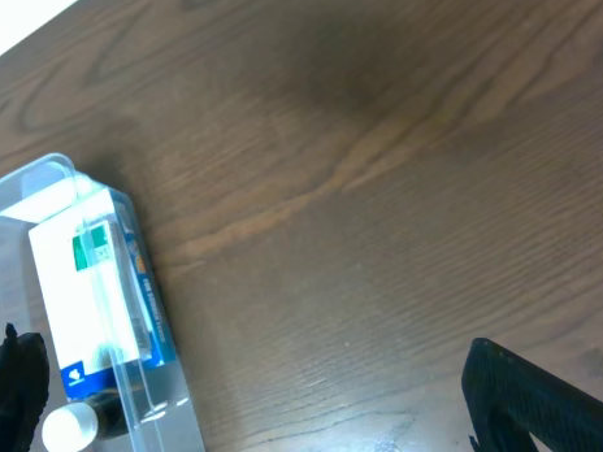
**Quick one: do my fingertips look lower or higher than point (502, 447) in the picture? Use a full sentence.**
In the picture, the fingertips appear higher than point (502, 447).

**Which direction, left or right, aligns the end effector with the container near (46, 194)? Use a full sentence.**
To line up with the container, the gripper must shift left.

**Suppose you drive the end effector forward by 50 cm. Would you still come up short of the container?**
no

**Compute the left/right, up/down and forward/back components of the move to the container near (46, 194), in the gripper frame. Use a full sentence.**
In the gripper's frame, the offset from the fingertips to the container near (46, 194) is 18.9 cm to the left, 6.7 cm down and 27.7 cm forward.

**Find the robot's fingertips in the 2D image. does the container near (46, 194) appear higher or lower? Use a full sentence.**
The container near (46, 194) is higher in the 2D image.

